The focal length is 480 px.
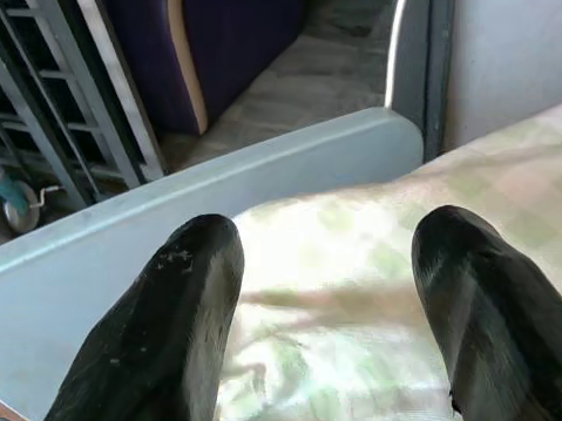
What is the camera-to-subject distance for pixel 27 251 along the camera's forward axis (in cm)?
31.4

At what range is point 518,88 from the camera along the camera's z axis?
71.5 centimetres

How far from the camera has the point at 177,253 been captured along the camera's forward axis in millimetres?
78

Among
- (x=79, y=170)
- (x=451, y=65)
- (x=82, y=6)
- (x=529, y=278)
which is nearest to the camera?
(x=529, y=278)

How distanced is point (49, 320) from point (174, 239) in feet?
0.977

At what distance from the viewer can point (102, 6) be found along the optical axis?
1.014 meters

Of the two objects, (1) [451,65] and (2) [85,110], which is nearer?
(1) [451,65]

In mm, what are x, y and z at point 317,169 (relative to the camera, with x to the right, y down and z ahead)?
(29, -33, 376)

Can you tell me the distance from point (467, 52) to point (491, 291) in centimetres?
74.0

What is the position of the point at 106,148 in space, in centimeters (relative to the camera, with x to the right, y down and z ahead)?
(-40.8, -14.6, 112.4)

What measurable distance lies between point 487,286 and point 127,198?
297 millimetres

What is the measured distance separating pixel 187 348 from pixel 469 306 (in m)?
0.044

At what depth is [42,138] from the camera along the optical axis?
1102 millimetres

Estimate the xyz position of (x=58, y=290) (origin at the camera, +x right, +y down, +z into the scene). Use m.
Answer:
(-0.152, 0.055, 0.329)

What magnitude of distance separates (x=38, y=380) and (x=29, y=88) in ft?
2.902

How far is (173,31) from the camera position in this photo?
118.7cm

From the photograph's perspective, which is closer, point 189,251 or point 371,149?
point 189,251

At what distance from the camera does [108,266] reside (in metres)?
0.337

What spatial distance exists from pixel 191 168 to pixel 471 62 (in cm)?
55.9

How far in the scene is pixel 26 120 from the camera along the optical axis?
1.083 metres

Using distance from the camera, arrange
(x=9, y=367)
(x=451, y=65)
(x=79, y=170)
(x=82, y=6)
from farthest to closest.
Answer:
(x=79, y=170)
(x=82, y=6)
(x=451, y=65)
(x=9, y=367)

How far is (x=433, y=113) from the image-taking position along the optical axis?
74.7 cm

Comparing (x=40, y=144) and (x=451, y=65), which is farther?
(x=40, y=144)
